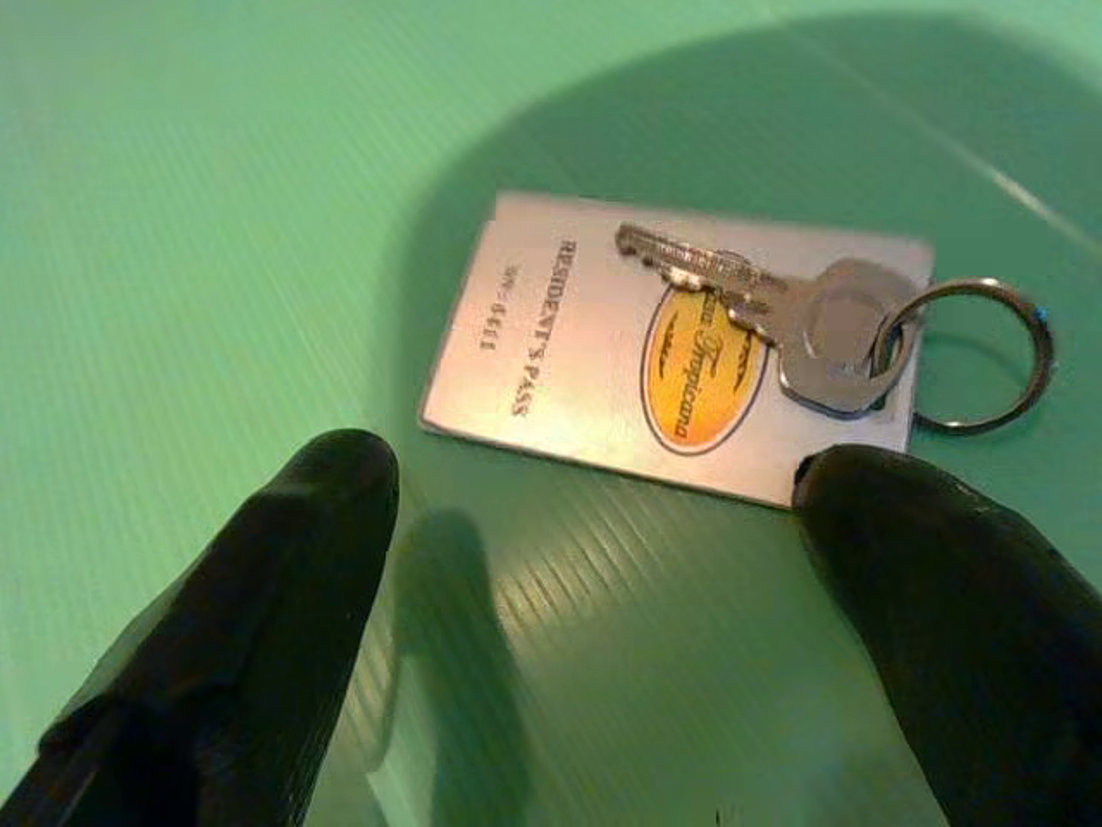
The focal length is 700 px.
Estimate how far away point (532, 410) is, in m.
0.118
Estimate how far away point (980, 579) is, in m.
0.069
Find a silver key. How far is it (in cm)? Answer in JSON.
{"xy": [820, 323], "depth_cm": 11.1}
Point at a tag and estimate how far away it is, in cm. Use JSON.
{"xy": [575, 360], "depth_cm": 12.0}
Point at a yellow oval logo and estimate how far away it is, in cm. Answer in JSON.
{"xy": [701, 362], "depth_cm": 11.6}
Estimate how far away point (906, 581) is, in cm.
7.9
